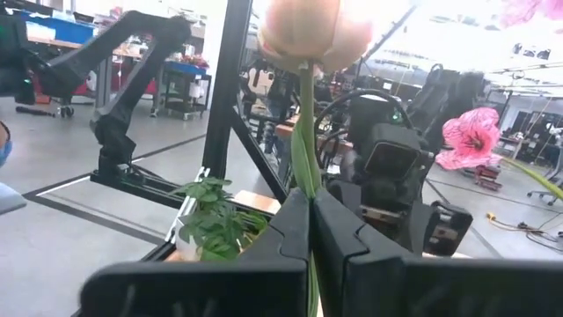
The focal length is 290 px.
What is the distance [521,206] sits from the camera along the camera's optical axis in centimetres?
425.1

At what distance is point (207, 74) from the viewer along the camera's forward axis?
16.056 ft

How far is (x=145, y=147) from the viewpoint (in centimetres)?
323.3

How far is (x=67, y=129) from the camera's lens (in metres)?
3.310

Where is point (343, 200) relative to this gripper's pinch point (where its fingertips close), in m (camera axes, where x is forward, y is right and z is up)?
(0.152, 0.047, -0.021)

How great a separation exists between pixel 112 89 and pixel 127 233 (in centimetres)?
268.9

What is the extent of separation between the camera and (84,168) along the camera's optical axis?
96.73 inches

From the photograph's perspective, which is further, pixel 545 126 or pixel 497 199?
pixel 497 199

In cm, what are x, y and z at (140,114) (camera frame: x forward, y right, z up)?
(470.4, -231.0, 70.3)

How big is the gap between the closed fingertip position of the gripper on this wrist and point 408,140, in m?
0.215

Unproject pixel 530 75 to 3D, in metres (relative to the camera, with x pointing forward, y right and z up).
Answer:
(3.878, 3.428, 1.110)

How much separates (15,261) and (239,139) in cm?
152.6

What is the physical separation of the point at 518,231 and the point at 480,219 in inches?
16.19

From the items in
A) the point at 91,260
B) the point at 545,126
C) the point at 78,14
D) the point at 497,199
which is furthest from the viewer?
the point at 497,199

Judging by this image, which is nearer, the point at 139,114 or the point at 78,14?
the point at 78,14

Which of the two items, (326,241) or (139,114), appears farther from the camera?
(139,114)

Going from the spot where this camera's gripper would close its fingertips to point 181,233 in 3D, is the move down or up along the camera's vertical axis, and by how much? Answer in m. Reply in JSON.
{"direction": "down", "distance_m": 0.081}

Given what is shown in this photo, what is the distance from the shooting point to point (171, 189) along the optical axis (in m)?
0.641

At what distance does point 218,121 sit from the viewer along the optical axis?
53.6 centimetres

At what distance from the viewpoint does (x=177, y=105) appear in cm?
487.0

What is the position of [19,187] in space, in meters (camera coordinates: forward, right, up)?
(1.971, -1.809, -0.212)

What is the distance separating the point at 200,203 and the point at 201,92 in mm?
5003

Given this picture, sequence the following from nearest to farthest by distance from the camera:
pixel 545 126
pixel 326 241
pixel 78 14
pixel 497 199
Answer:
pixel 326 241
pixel 78 14
pixel 545 126
pixel 497 199

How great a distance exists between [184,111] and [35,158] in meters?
2.594

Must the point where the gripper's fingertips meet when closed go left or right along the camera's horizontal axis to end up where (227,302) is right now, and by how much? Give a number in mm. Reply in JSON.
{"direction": "left", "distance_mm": 17}

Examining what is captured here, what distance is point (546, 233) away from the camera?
338.6 cm

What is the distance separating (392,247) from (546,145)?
5.308 m
